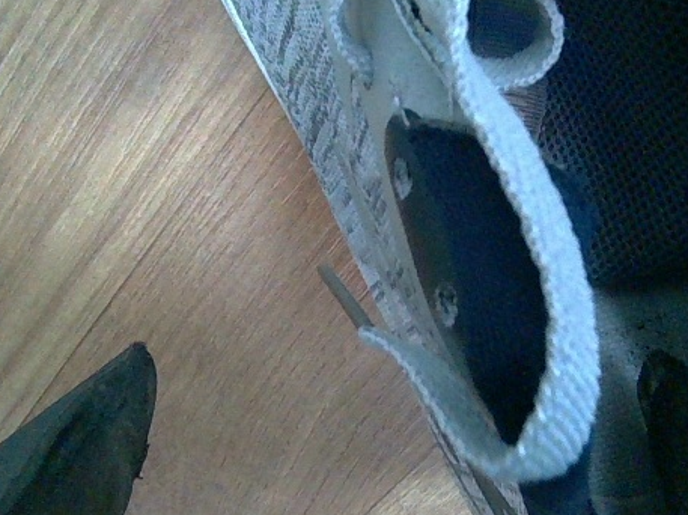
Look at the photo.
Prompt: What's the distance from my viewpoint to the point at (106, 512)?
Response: 8.1 centimeters

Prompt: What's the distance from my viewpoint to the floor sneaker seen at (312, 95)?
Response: 9.8 centimeters

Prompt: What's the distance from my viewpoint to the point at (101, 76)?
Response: 16.2 centimeters

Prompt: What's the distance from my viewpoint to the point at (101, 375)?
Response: 8.6 centimeters

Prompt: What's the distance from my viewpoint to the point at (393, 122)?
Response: 6.3 centimeters

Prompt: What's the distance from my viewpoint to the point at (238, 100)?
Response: 16.2 centimeters

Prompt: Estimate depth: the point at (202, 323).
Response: 18.1 centimeters

